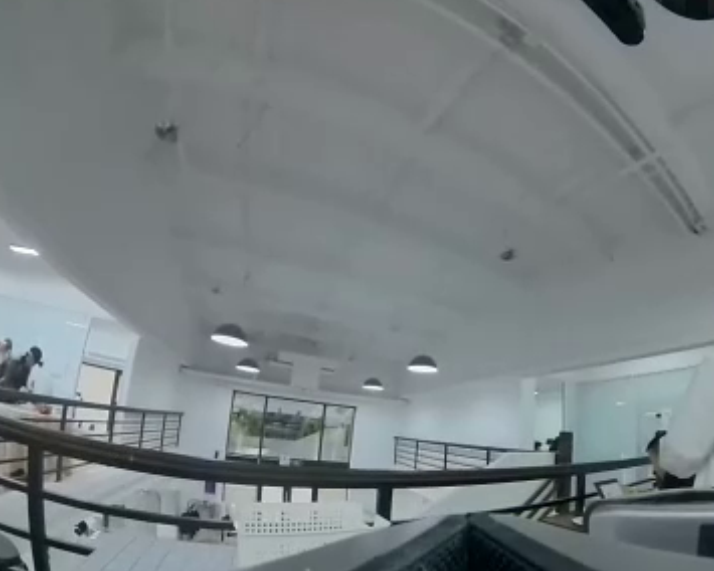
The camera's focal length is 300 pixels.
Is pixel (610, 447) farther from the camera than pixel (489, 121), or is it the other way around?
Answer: Pixel (610, 447)
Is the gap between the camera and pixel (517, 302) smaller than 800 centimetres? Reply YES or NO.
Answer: YES
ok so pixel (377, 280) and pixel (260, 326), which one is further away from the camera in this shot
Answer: Pixel (260, 326)
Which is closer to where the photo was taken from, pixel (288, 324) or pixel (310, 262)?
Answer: Pixel (310, 262)
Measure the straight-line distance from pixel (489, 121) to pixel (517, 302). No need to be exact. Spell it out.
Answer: Three hundred eight centimetres
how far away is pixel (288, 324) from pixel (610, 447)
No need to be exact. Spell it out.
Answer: Six hundred eighty-three centimetres
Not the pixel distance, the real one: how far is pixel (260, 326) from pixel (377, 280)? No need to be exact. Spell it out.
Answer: Three hundred forty-eight centimetres
